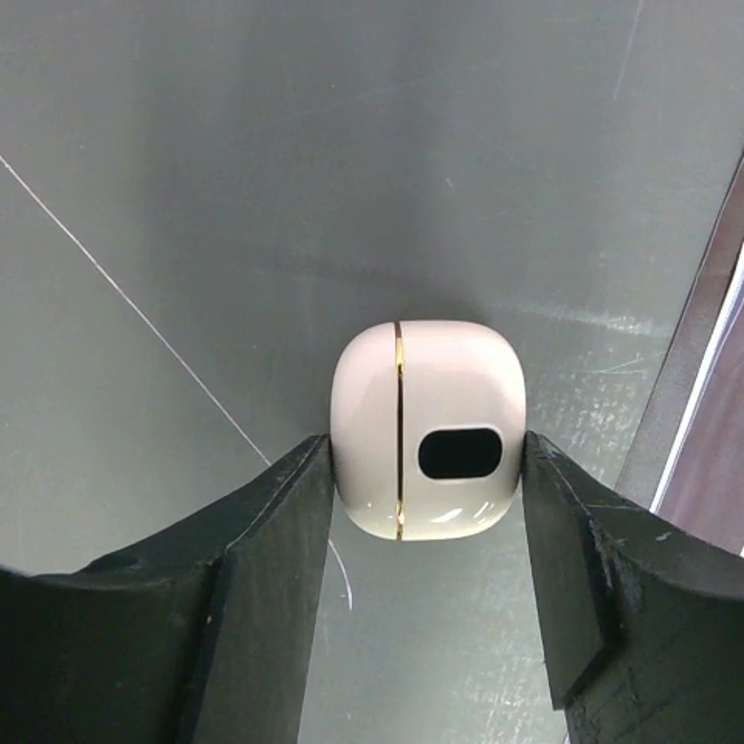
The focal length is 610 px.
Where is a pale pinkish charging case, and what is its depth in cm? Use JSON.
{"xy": [427, 427], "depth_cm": 12.9}
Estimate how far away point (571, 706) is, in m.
0.10
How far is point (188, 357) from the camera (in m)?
0.15
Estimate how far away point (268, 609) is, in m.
0.09
